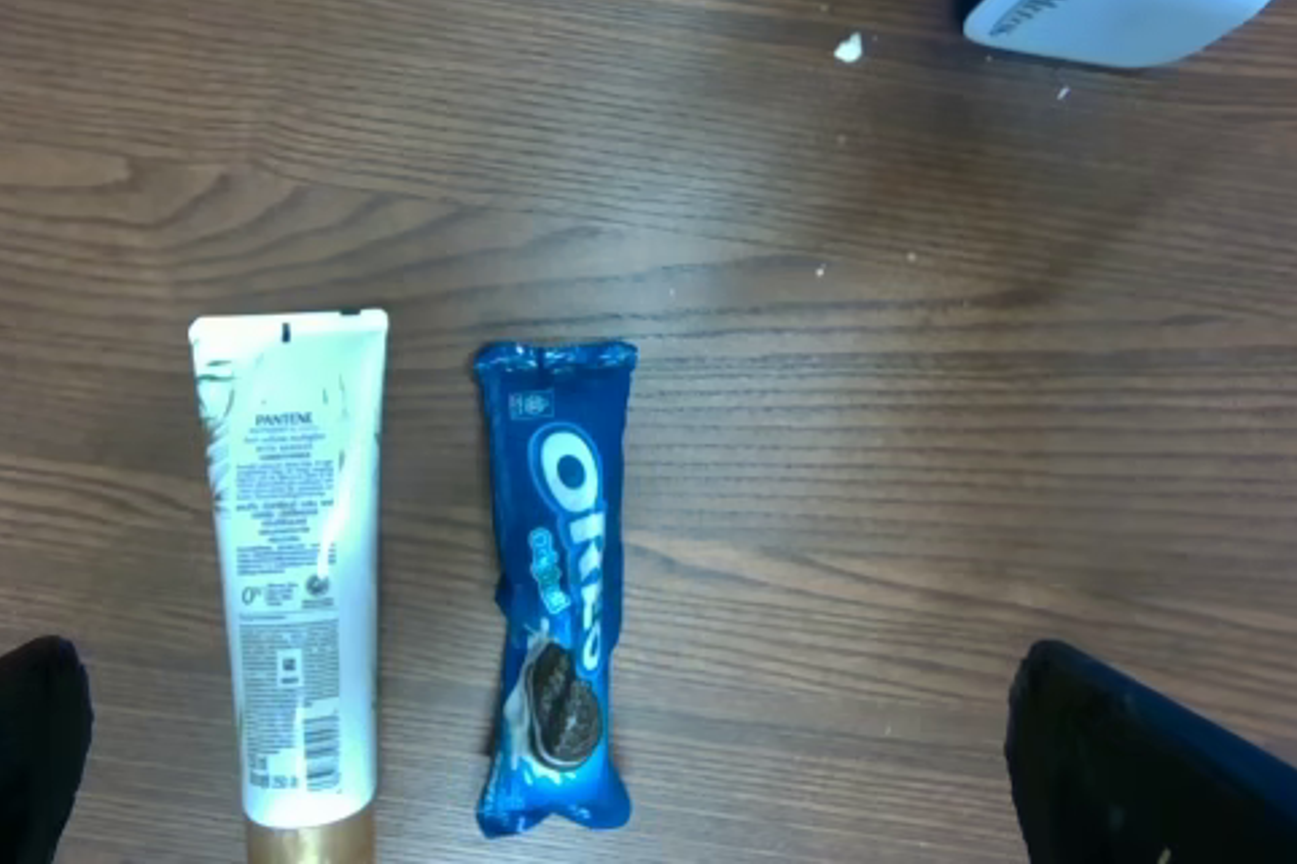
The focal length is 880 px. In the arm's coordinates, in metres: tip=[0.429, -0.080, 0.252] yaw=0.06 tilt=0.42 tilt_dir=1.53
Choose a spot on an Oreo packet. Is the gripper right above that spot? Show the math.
Oreo packet: at (552, 391)
Where the gripper would land: (506, 452)
Offset right in the picture ~ 0.017 m
Offset up in the picture ~ 0.023 m
Picture right, in the arm's axes = (cos(yaw), sin(yaw)) = (cos(0.06), sin(0.06)) = (0.998, 0.060)
Picture up, in the arm's axes = (-sin(yaw), cos(yaw)) = (-0.060, 0.998)
Move = offset right * picture right + offset up * picture up = 0.017 * (0.998, 0.060) + 0.023 * (-0.060, 0.998) = (0.016, 0.024) m
Target = tip + move = (0.429, -0.080) + (0.016, 0.024) = (0.445, -0.056) m
Distance to move = sqrt(0.016**2 + 0.024**2) = 0.029 m
Lined up (within 0.02 m)? 0.029 >= 0.02, so no
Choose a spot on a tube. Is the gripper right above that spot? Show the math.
Tube: at (291, 367)
Where the gripper would land: (506, 452)
Offset right in the picture ~ -0.082 m
Offset up in the picture ~ 0.030 m
Picture right, in the arm's axes = (cos(yaw), sin(yaw)) = (cos(0.06), sin(0.06)) = (0.998, 0.060)
Picture up, in the arm's axes = (-sin(yaw), cos(yaw)) = (-0.060, 0.998)
Move = offset right * picture right + offset up * picture up = -0.082 * (0.998, 0.060) + 0.030 * (-0.060, 0.998) = (-0.084, 0.025) m
Target = tip + move = (0.429, -0.080) + (-0.084, 0.025) = (0.345, -0.055) m
Distance to move = sqrt((-0.084)**2 + 0.025**2) = 0.088 m
Lined up (within 0.02 m)? 0.088 >= 0.02, so no
